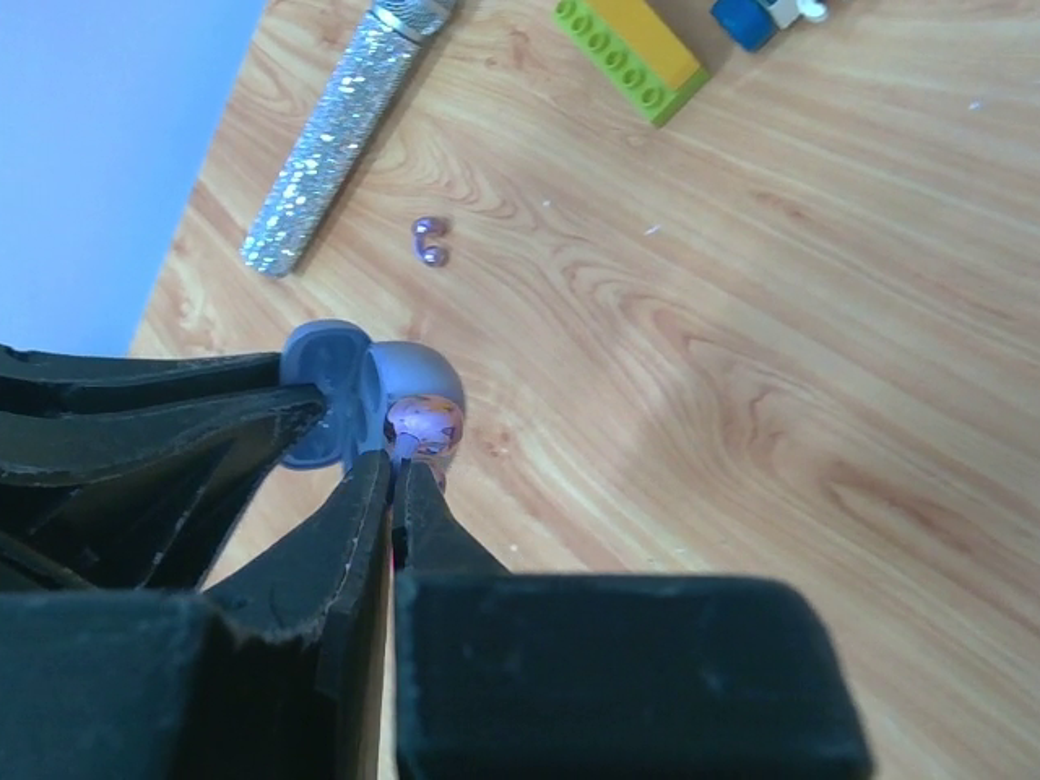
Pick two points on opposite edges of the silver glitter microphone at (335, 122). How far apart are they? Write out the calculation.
Actual span ≈ 4.1 cm
Edges: (313, 109), (367, 142)
Span in pixels = √((367 - 313)² + (142 - 109)²) = 63 px
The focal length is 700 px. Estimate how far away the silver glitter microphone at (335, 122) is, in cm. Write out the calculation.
Distance from the camera = focal length · actual span / span in pixels = 700 · 4.1 / 63 = 45.6 cm
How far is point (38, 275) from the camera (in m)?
0.660
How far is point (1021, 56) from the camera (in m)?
0.247
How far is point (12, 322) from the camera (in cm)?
67.0
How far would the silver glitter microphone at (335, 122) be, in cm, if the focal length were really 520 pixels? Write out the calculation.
Distance from the camera = focal length · actual span / span in pixels = 520 · 4.1 / 63 = 33.8 cm
